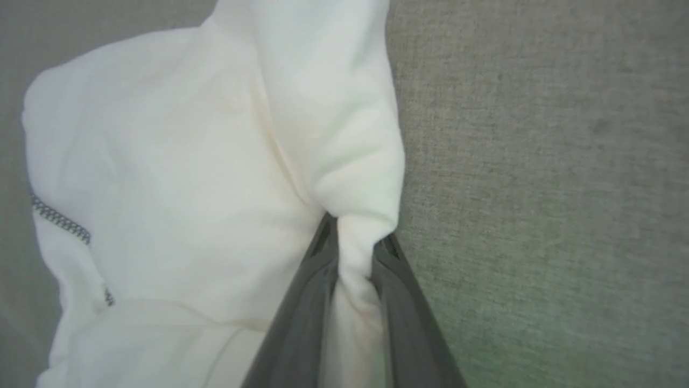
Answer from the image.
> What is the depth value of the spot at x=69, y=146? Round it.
15 centimeters, roughly.
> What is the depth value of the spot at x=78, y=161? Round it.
14 centimeters, roughly.
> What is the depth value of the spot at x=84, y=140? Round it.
14 centimeters, roughly.
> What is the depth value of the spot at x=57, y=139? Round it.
15 centimeters, roughly.
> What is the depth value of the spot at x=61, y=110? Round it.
15 centimeters, roughly.
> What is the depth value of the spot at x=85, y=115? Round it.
15 centimeters, roughly.
